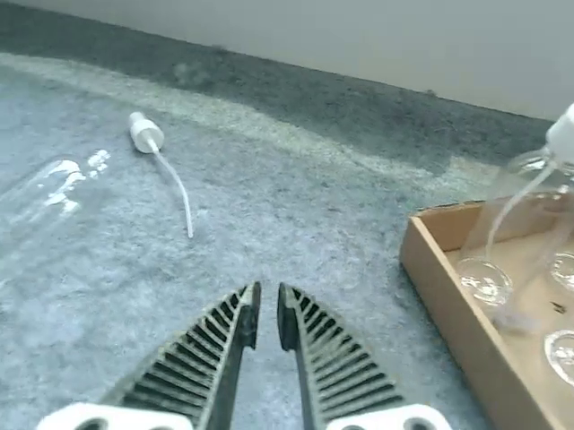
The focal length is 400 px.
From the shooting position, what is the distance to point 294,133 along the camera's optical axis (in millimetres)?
367

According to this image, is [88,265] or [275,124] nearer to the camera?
[88,265]

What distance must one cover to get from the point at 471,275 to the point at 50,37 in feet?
1.69

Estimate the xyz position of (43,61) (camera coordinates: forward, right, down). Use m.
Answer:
(0.429, -0.269, -0.164)

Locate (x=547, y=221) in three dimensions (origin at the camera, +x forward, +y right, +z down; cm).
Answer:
(27.9, 17.2, 0.4)

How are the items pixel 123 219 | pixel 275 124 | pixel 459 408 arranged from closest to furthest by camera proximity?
pixel 459 408
pixel 123 219
pixel 275 124

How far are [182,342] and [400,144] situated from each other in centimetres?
30.9

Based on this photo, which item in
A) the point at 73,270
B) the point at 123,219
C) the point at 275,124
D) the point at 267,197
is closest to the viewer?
the point at 73,270

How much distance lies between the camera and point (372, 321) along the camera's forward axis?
0.23 metres

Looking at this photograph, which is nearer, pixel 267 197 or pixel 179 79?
pixel 267 197

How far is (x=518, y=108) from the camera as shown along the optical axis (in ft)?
1.35

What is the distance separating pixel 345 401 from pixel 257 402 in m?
0.13

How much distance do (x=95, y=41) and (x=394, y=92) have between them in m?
0.35

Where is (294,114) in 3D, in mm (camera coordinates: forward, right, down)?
(389, -3, -98)

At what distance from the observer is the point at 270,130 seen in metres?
0.37

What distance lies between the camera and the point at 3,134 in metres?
0.34

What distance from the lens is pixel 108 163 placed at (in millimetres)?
319

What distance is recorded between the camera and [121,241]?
26.4 cm

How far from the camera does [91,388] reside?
7.82 inches

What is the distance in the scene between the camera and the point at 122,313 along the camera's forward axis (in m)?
0.23

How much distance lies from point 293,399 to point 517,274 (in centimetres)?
16.6

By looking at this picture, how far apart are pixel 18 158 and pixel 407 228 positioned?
0.30 meters

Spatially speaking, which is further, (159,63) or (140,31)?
(140,31)
